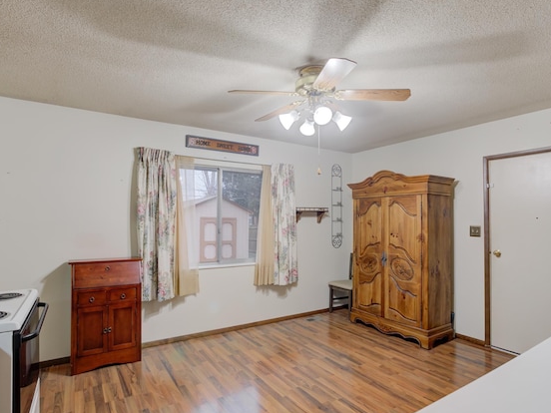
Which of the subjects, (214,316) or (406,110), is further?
(214,316)

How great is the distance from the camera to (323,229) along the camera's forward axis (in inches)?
186

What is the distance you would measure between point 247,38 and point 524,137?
117 inches

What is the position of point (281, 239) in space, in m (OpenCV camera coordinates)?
(0.08, 0.44, 4.15)

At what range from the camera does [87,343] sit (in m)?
2.74

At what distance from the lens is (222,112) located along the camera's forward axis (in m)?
3.11

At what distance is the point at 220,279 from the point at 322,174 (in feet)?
7.18

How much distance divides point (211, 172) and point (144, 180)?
0.85 metres

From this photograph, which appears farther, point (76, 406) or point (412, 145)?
point (412, 145)

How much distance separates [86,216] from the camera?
120 inches

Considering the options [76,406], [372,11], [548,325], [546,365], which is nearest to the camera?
[546,365]

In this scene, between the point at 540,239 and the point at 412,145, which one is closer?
the point at 540,239

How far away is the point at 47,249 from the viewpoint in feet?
9.36

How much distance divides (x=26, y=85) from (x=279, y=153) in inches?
108

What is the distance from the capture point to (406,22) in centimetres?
166

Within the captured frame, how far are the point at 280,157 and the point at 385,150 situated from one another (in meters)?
1.54

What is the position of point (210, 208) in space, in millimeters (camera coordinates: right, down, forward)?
(-795, 30, 3835)

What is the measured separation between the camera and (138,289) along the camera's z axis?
9.70ft

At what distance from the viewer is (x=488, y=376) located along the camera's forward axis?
1096 millimetres

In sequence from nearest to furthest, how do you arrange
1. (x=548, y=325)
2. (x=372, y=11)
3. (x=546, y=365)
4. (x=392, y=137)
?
(x=546, y=365) → (x=372, y=11) → (x=548, y=325) → (x=392, y=137)

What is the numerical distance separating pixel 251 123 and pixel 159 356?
101 inches

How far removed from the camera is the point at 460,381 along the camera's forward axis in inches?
105

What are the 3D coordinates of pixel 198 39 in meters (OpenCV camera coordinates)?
(-0.45, -0.97, 1.83)
